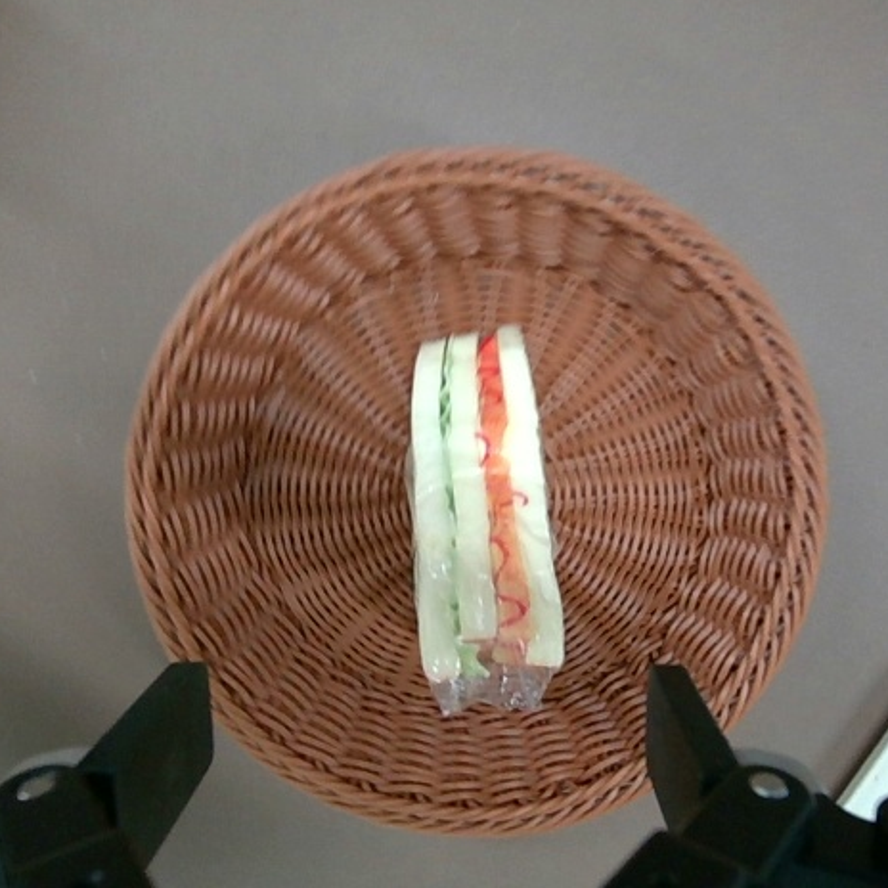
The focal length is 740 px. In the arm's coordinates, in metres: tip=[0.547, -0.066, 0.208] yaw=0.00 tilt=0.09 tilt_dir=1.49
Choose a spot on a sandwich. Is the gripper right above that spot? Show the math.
Sandwich: at (479, 527)
Spot straight below the gripper: (450, 571)
Gap right in the picture ~ 0.010 m
Gap up in the picture ~ 0.014 m
Picture right, in the arm's axes = (cos(yaw), sin(yaw)) = (cos(0.00), sin(0.00)) = (1.000, 0.000)
Picture up, in the arm's axes = (-sin(yaw), cos(yaw)) = (0.000, 1.000)
Move = gap right * picture right + gap up * picture up = 0.010 * (1.000, 0.000) + 0.014 * (0.000, 1.000) = (0.010, 0.014) m
Target = tip + move = (0.547, -0.066) + (0.010, 0.014) = (0.557, -0.052) m
Distance to move = sqrt(0.010**2 + 0.014**2) = 0.017 m
Lined up (within 0.02 m)? 0.017 < 0.02, so yes
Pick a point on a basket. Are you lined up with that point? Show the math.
Basket: at (255, 353)
Spot straight below the gripper: (450, 571)
Gap right in the picture ~ -0.089 m
Gap up in the picture ~ 0.079 m
Picture right, in the arm's axes = (cos(yaw), sin(yaw)) = (cos(0.00), sin(0.00)) = (1.000, 0.000)
Picture up, in the arm's axes = (-sin(yaw), cos(yaw)) = (0.000, 1.000)
Move = gap right * picture right + gap up * picture up = -0.089 * (1.000, 0.000) + 0.079 * (0.000, 1.000) = (-0.089, 0.079) m
Target = tip + move = (0.547, -0.066) + (-0.089, 0.079) = (0.458, 0.013) m
Distance to move = sqrt((-0.089)**2 + 0.079**2) = 0.119 m
Lined up (within 0.02 m)? 0.119 >= 0.02, so no
